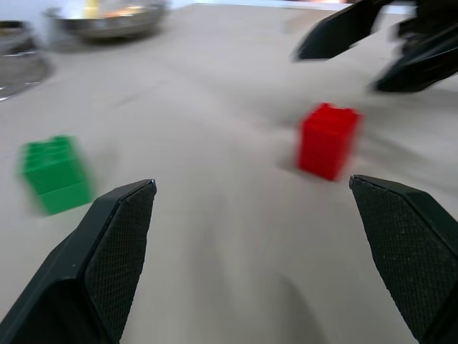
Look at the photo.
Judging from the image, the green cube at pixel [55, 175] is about 0.046 m long.
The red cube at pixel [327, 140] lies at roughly 0.175 m from the camera.
